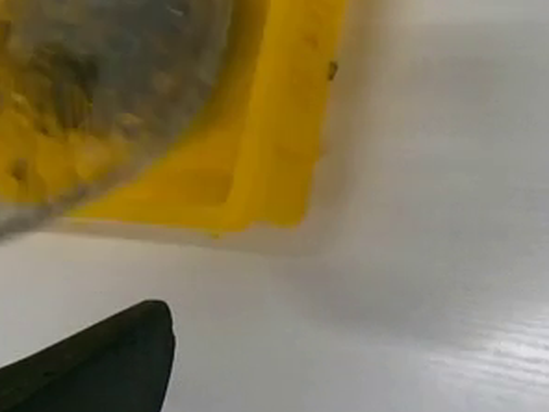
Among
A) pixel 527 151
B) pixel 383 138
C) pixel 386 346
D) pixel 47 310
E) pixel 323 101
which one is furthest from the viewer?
pixel 47 310

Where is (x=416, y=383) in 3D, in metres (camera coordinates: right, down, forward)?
(0.065, 0.082, 0.329)

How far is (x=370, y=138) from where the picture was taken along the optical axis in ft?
1.252

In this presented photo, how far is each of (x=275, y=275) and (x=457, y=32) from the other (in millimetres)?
160

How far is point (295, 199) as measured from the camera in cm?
38.5

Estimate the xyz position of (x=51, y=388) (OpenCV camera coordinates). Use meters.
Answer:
(-0.030, 0.025, 0.106)

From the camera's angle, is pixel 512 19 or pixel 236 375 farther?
pixel 236 375

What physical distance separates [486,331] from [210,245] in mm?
181

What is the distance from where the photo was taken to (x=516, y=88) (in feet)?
1.092

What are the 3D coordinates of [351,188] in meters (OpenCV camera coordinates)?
(0.041, -0.009, 0.381)

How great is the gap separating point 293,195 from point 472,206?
0.318 feet

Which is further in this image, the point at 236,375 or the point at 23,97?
the point at 236,375

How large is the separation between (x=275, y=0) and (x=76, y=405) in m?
0.285

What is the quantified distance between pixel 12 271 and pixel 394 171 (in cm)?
31.5

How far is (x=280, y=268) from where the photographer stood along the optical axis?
1.304 feet

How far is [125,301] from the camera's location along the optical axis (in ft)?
1.545

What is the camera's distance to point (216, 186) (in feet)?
1.448

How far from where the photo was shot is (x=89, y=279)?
0.498m

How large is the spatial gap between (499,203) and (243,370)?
165 millimetres

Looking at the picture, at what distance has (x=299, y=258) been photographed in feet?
1.283

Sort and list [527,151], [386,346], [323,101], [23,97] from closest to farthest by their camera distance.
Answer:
[23,97] → [527,151] → [386,346] → [323,101]

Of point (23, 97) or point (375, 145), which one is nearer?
point (23, 97)

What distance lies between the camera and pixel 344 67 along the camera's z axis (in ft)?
1.329
